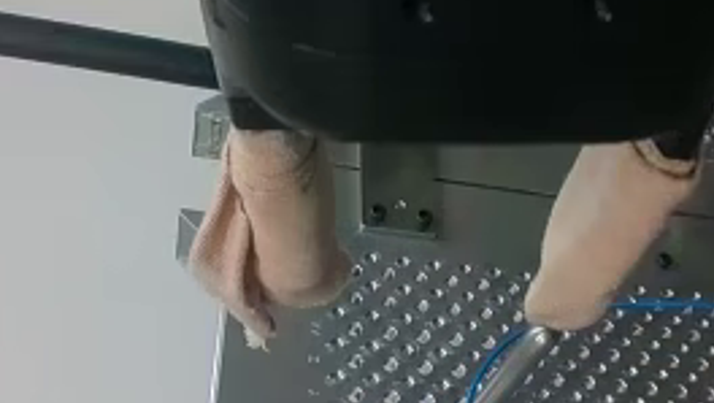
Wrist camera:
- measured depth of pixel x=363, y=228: 0.507 m
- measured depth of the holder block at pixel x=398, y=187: 0.530 m
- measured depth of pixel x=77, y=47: 0.592 m
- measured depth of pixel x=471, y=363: 0.468 m
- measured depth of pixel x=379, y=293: 0.484 m
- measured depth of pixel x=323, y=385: 0.441 m
